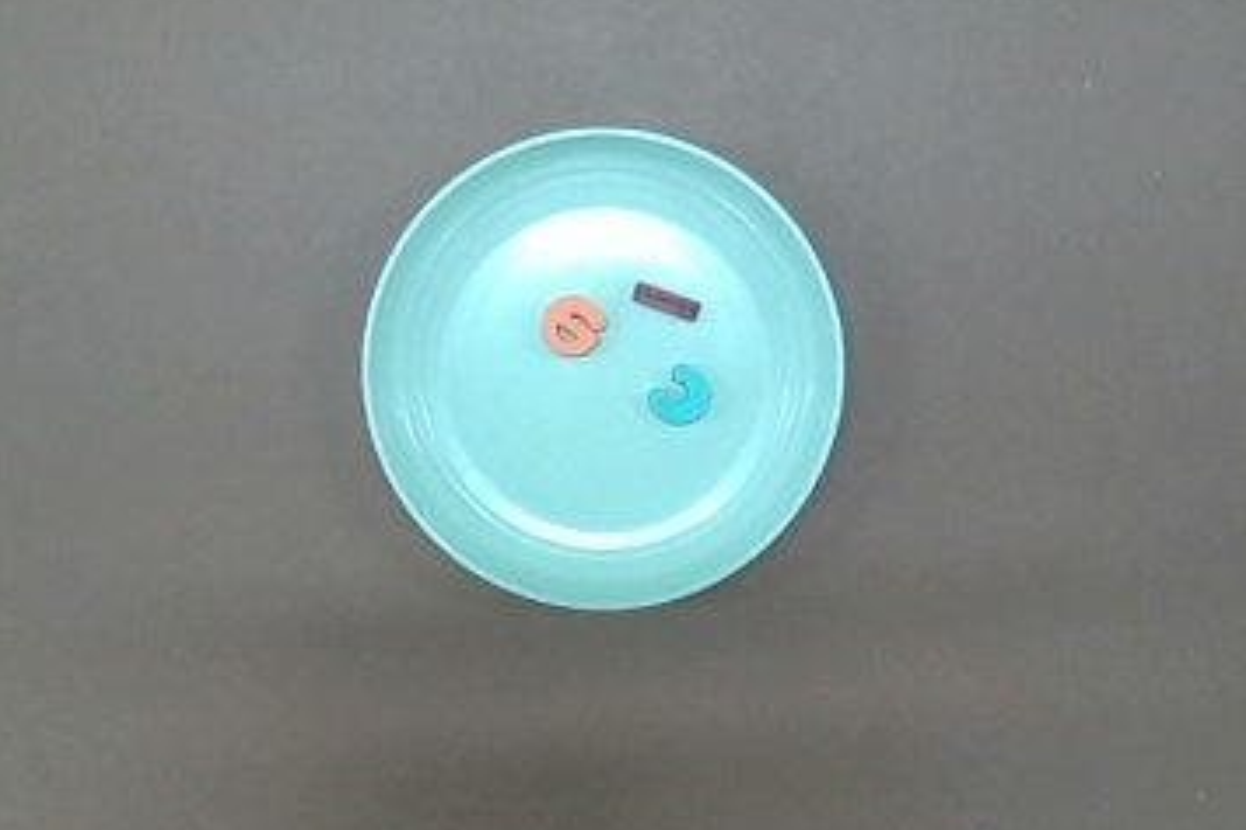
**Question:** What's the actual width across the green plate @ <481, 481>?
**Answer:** about 20 cm

